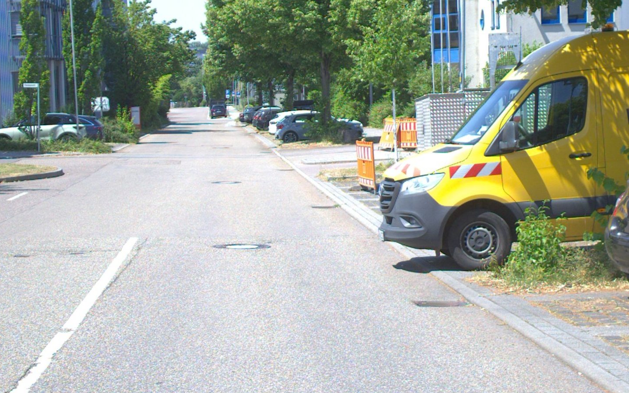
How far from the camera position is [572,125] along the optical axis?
1820 cm

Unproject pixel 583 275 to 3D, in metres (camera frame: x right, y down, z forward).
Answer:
(2.60, 0.76, 14.55)

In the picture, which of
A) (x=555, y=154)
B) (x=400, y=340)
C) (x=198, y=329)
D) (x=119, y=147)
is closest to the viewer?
(x=400, y=340)

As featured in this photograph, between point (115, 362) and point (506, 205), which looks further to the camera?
point (506, 205)

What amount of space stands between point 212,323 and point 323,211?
49.8 feet

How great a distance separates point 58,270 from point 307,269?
2.96 metres

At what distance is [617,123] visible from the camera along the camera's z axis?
1654 cm

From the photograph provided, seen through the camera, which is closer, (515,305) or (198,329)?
(198,329)

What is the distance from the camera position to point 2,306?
1443cm

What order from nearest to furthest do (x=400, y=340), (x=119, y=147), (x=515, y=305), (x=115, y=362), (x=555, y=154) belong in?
(x=115, y=362)
(x=400, y=340)
(x=515, y=305)
(x=555, y=154)
(x=119, y=147)

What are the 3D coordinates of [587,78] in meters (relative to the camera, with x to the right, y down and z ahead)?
(3.01, -1.30, 16.57)

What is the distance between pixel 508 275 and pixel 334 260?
11.4 ft

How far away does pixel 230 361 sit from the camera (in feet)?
35.8

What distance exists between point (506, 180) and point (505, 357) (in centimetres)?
592

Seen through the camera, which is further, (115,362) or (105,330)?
(105,330)

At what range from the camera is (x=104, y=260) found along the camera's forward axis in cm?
1930

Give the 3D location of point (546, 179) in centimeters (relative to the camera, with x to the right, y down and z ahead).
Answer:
(254, -19, 1651)

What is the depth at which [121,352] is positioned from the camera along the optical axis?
11.2 meters

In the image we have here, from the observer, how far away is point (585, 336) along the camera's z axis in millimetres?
11417

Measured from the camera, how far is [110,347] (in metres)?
11.6

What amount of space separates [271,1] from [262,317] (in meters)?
52.2

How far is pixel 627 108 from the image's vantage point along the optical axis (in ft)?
54.3

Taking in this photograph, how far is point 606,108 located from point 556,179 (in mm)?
958
